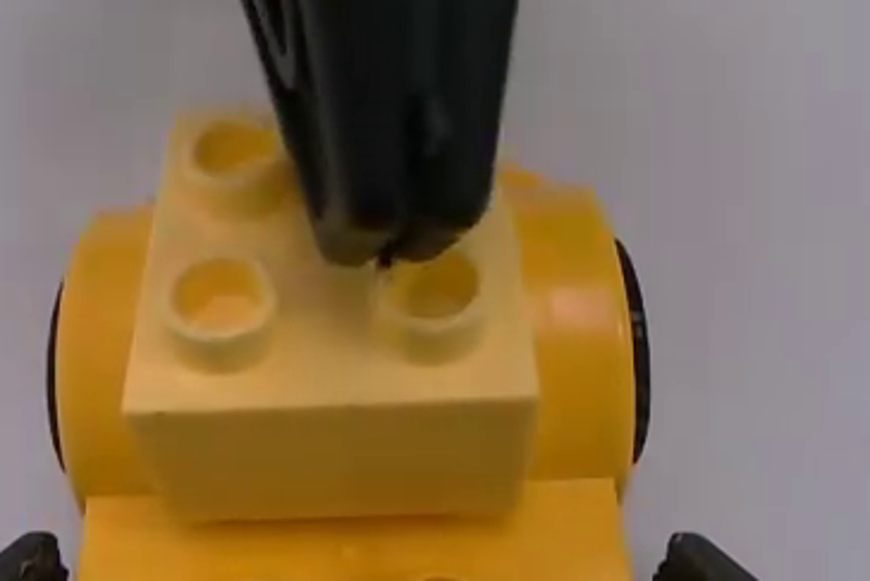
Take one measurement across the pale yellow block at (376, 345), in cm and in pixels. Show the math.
Actual size ~ 3.4 cm
Edges: (140, 304), (536, 373)
Size in the image = sqrt((536 - 140)**2 + (373 - 304)**2) = 402 px
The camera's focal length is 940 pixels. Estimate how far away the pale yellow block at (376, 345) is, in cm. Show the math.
Depth = focal length * actual size / size in the image = 940 * 3.4 / 402 = 8.0 cm
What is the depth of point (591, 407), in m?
0.09
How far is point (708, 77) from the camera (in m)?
0.15
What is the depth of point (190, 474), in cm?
8.0
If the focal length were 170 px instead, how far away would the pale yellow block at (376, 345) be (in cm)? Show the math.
Depth = focal length * actual size / size in the image = 170 * 3.4 / 402 = 1.4 cm
